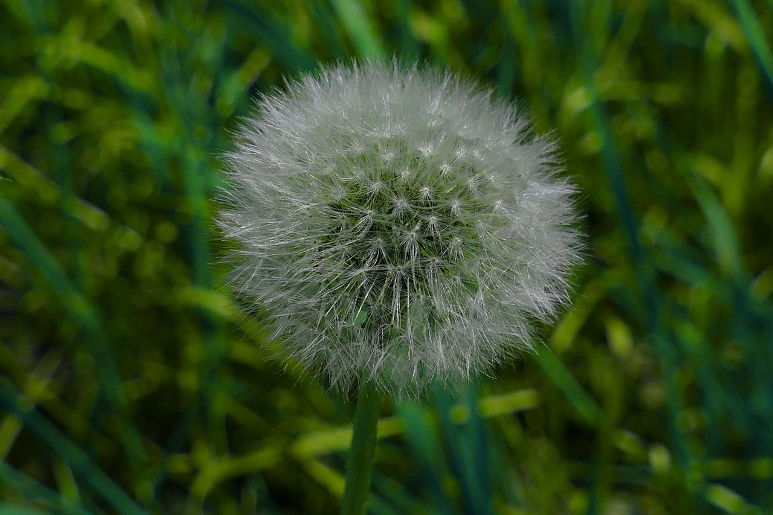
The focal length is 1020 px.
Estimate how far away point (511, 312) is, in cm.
12.5
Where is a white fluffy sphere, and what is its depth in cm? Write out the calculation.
Location: (397, 226)
Opposite edges: (227, 159), (567, 291)
Span in pixels = sqrt((567 - 227)^2 + (291 - 159)^2) = 365 px
Real span: about 4.5 cm
Depth = focal length * real span / span in pixels = 1020 * 4.5 / 365 = 12.6 cm
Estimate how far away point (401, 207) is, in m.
0.124
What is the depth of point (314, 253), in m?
0.122
